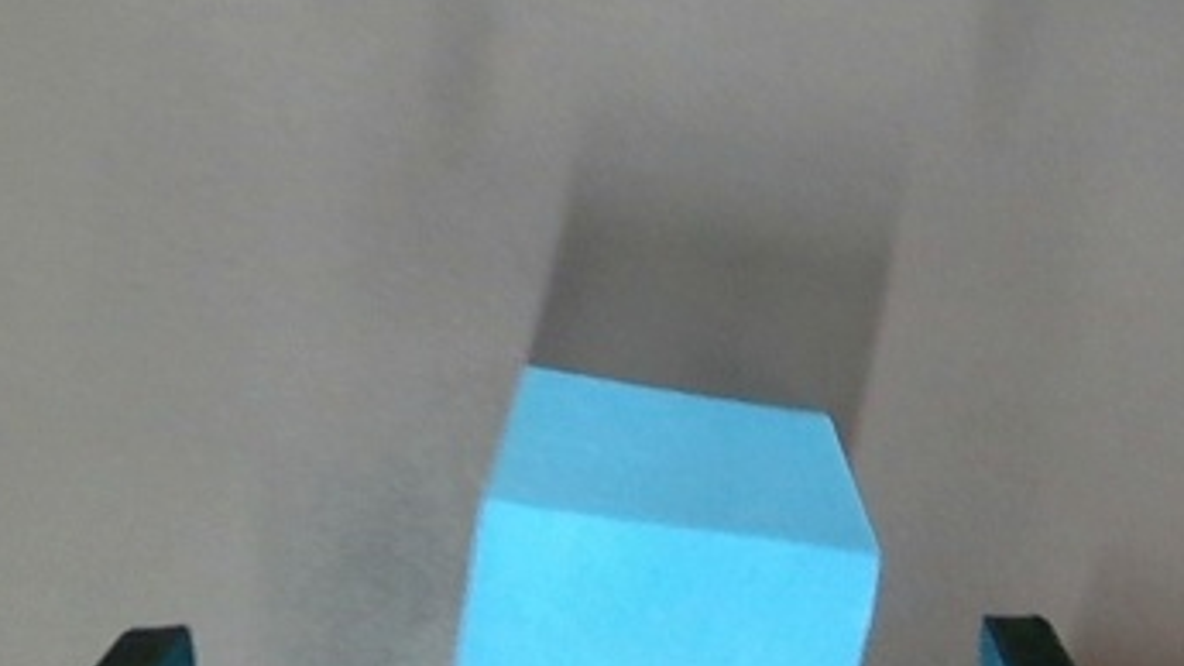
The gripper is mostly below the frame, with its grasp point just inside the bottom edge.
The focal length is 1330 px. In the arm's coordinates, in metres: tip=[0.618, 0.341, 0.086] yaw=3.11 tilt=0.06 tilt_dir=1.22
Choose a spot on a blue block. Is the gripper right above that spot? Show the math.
Blue block: pixel (674, 554)
Going straight down, the gripper lands at: (605, 533)
Error right in the picture ≈ 0.010 m
Error up in the picture ≈ -0.004 m
Picture right, in the arm's axes = (cos(yaw), sin(yaw)) = (cos(3.11), sin(3.11)) = (-1.000, 0.032)
Picture up, in the arm's axes = (-sin(yaw), cos(yaw)) = (-0.032, -1.000)
Move = error right × picture right + error up × picture up = 0.010 × (-1.000, 0.032) + (-0.004) × (-0.032, -1.000) = (-0.010, 0.004) m
New position = tip + move = (0.618, 0.341) + (-0.010, 0.004) = (0.608, 0.345) m
Distance to move = √((-0.010)² + 0.004²) = 0.011 m
Lined up (within 0.02 m)? 0.011 < 0.02, so yes
